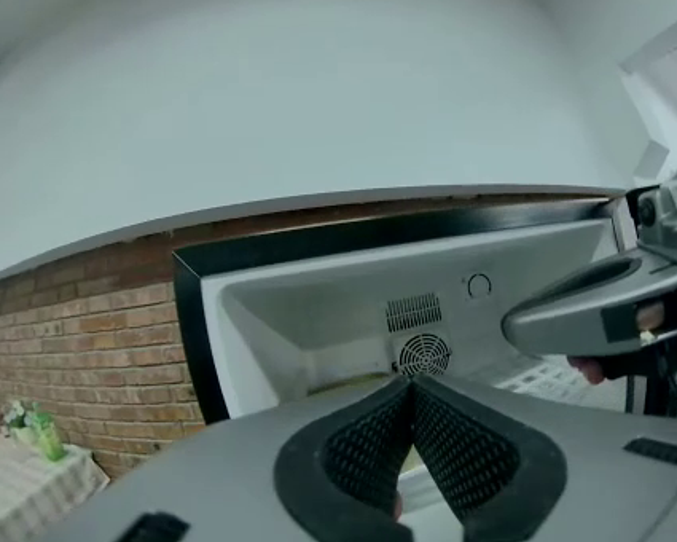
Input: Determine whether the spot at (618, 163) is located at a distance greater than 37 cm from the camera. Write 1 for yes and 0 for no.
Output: 1
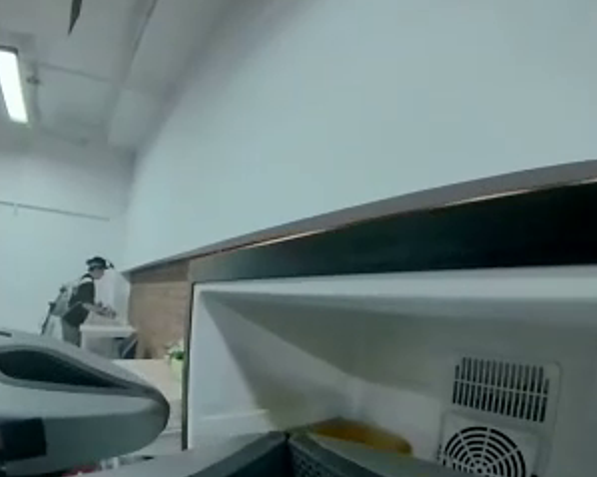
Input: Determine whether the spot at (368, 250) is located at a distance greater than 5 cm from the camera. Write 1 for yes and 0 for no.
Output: 1
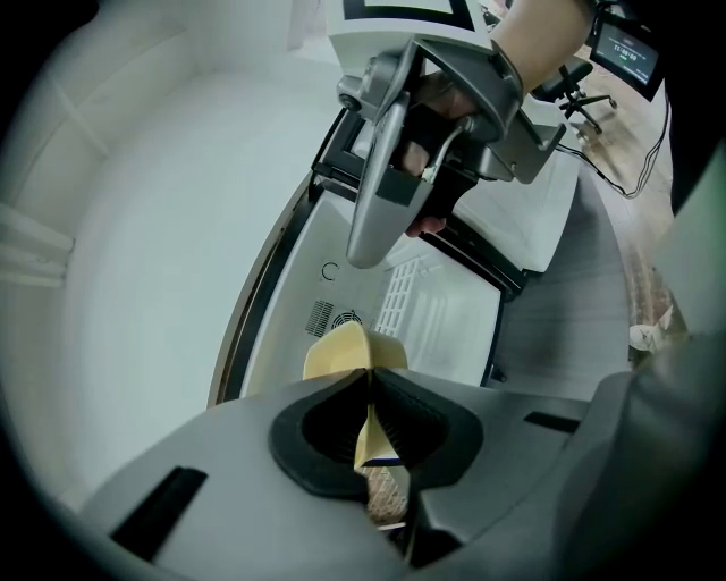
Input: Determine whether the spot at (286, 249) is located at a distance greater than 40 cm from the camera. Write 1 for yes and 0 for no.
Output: 0
